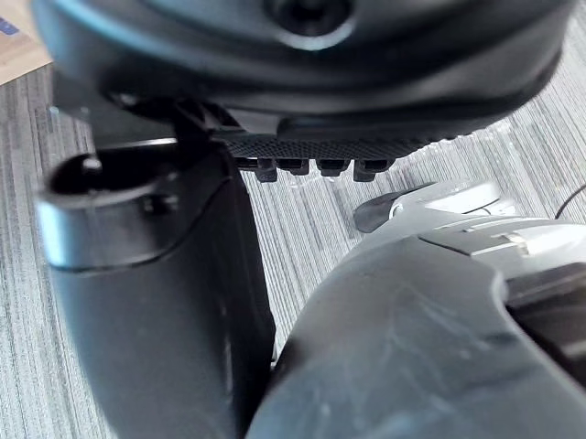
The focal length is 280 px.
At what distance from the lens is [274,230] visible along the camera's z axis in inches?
23.06

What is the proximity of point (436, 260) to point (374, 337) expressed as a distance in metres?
0.039

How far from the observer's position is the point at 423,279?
75 millimetres

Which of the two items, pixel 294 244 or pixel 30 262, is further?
pixel 30 262

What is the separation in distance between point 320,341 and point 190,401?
0.030 meters

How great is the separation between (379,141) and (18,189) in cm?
98.5

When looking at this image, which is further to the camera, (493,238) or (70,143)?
(70,143)

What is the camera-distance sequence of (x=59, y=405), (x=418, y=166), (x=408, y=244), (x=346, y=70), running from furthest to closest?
(x=59, y=405) → (x=418, y=166) → (x=408, y=244) → (x=346, y=70)

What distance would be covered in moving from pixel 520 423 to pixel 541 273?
41 mm

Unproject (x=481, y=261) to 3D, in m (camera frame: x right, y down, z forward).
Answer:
(0.056, 0.011, 0.085)

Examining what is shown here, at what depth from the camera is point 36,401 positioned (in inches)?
24.79

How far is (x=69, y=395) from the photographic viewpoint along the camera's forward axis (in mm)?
618

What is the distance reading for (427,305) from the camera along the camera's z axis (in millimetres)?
64

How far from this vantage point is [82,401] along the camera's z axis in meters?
0.612

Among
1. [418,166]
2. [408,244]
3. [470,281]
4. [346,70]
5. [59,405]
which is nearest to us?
[346,70]

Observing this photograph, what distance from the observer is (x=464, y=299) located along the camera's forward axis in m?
0.063

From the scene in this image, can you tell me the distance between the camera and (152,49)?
0.042 metres

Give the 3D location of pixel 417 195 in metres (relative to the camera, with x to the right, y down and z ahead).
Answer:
(0.230, -0.057, 0.540)

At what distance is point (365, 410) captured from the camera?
0.050 metres

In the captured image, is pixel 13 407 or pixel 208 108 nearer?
pixel 208 108

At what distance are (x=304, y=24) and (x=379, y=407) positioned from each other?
0.217 feet

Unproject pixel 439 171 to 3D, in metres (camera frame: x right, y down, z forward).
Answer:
(0.272, -0.104, 0.537)

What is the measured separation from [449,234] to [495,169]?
1.685 feet
